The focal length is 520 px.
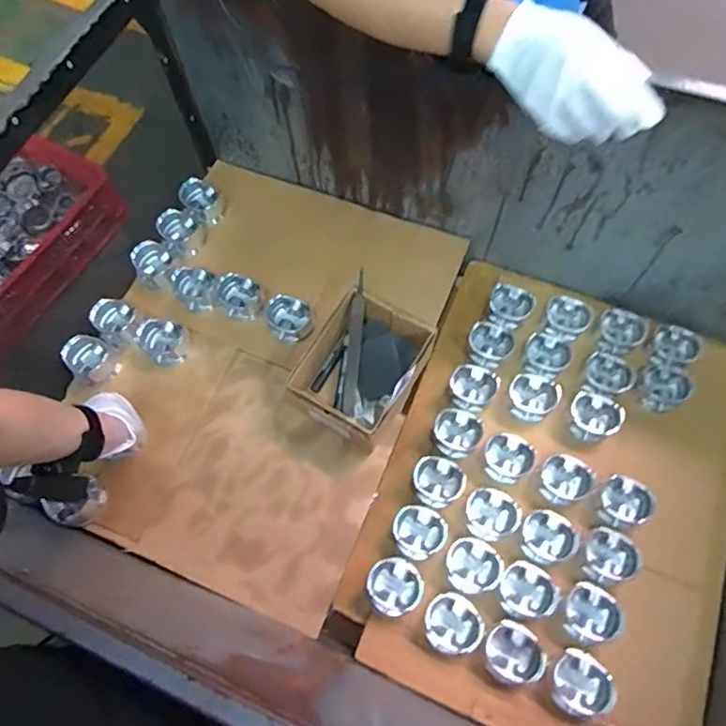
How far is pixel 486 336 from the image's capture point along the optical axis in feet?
2.928

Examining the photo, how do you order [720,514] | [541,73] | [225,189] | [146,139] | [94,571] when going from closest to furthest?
[541,73]
[94,571]
[720,514]
[225,189]
[146,139]

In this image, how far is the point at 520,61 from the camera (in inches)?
20.59

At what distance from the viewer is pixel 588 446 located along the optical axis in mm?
854

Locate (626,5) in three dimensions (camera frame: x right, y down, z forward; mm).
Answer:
(937, -1275, 1869)

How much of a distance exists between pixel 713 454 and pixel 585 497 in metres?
0.227

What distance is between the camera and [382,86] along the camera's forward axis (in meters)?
0.734

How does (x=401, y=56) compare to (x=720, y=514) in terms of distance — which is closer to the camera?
(x=401, y=56)

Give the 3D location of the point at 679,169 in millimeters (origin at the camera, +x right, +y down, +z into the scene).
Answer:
(409, -250, 677)

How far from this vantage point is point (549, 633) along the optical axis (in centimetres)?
74.1

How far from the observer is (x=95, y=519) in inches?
30.28

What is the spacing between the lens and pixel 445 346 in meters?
0.931

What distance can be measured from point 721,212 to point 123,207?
4.159 ft

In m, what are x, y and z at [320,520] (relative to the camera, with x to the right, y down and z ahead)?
(-0.062, 0.227, 0.757)

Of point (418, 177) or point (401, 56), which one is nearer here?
point (401, 56)

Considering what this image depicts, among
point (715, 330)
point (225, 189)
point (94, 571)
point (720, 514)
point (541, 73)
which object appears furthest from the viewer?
point (225, 189)

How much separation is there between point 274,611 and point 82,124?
56.19 inches

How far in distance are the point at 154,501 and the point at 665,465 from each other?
800mm

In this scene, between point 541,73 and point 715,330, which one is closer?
point 541,73

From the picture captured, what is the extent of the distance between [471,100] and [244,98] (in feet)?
1.218

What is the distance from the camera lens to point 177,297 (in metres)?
0.880

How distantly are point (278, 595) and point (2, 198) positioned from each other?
1250mm

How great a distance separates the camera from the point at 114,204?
1308mm
